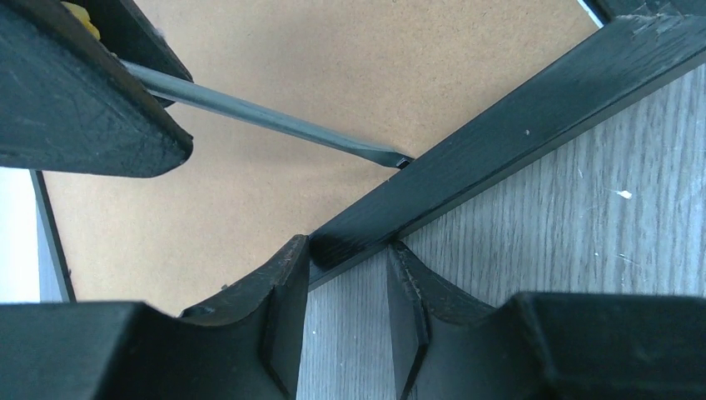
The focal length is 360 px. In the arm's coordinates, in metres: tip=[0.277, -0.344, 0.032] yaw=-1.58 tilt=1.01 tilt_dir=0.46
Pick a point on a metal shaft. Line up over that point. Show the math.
Metal shaft: at (175, 89)
Spot straight below the gripper: (346, 245)
Gap right in the image ≈ 0.011 m (as if seen from straight overhead; perspective puts the point's pixel left of the landing spot)
Gap up in the image ≈ 0.044 m
Image right, in the arm's axes = (cos(yaw), sin(yaw)) = (cos(-1.58), sin(-1.58)) = (-0.009, -1.000)
Image up, in the arm's axes = (-sin(yaw), cos(yaw)) = (1.000, -0.009)
Move = gap right × image right + gap up × image up = 0.011 × (-0.009, -1.000) + 0.044 × (1.000, -0.009) = (0.044, -0.011) m
Target = tip + move = (0.277, -0.344) + (0.044, -0.011) = (0.321, -0.355) m
Length of the move = √(0.044² + (-0.011)²) = 0.045 m
Lined up before moving (within 0.02 m)? 0.045 ≥ 0.02, so no
